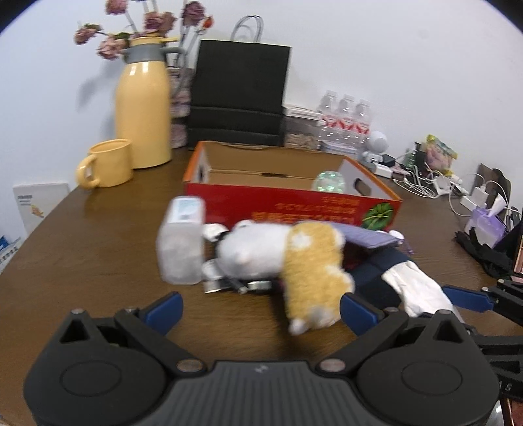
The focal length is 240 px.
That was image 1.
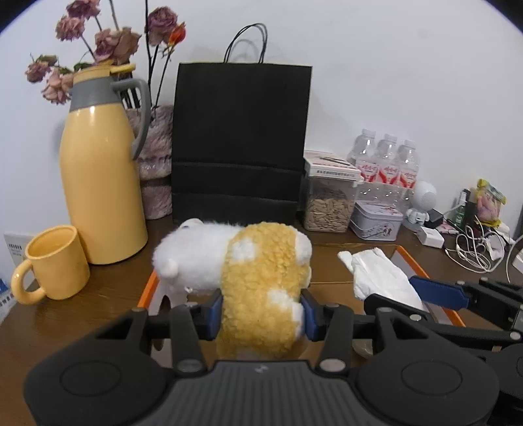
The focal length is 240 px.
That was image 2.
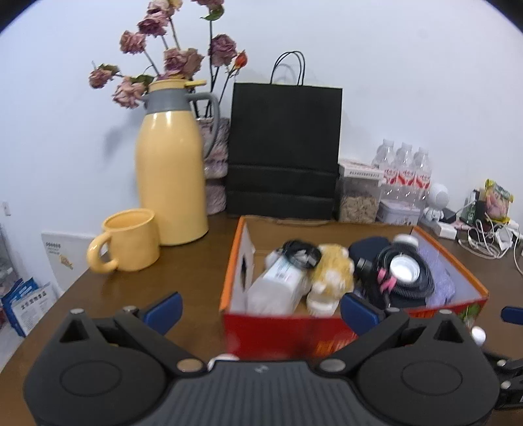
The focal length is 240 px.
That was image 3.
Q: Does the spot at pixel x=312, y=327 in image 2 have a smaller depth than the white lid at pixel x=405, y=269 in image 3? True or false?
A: true
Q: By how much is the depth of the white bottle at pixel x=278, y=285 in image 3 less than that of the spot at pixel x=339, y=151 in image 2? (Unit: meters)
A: 0.292
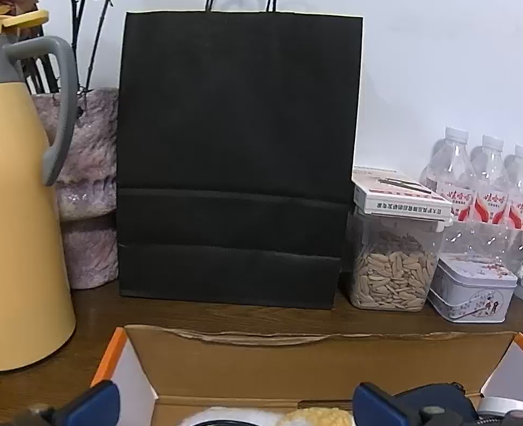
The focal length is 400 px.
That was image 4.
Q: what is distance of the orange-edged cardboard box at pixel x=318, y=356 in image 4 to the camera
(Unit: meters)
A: 0.273
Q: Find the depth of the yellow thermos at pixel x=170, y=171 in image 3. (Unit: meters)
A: 0.392
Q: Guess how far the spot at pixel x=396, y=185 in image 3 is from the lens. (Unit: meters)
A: 0.589
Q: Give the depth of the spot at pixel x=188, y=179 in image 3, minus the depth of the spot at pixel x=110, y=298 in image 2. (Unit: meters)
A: 0.138
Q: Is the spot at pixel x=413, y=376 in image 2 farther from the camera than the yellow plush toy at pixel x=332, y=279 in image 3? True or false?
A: false
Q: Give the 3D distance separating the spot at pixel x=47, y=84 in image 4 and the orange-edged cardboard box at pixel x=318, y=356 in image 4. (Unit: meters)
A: 0.415
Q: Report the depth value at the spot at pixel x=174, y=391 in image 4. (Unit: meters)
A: 0.274
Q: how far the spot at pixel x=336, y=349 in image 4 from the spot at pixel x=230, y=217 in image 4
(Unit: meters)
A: 0.202
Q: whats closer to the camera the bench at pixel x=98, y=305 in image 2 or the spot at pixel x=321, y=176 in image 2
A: bench at pixel x=98, y=305 in image 2
